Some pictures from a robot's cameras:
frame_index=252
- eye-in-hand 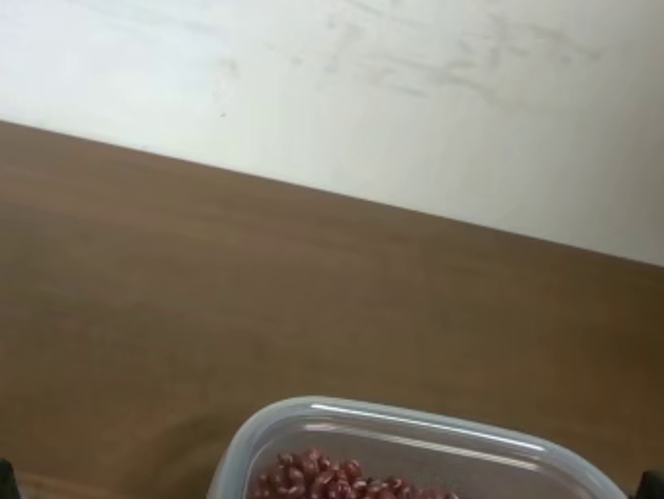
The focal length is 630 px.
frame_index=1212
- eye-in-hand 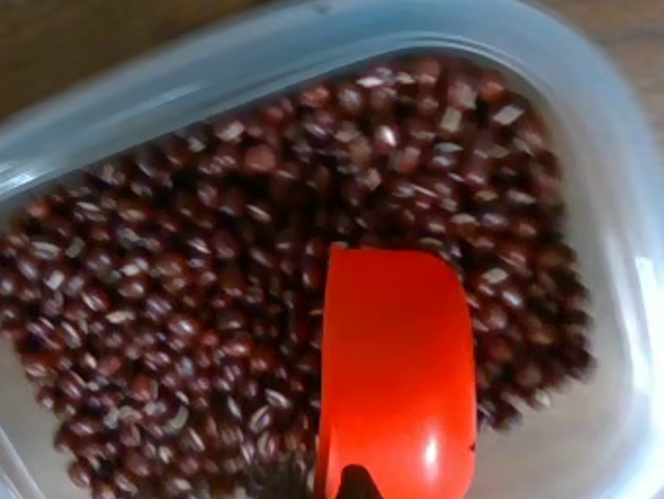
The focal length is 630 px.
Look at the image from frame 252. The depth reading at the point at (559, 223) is 0.630 metres.
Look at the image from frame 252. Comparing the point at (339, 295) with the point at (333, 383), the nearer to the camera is the point at (333, 383).
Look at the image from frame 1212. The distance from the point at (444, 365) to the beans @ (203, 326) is 0.062 metres.
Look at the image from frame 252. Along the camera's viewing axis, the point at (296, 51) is 0.566 metres out.
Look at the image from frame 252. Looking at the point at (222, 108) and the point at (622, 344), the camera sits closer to the point at (622, 344).
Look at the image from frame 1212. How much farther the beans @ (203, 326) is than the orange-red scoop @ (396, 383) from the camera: 0.038 metres.
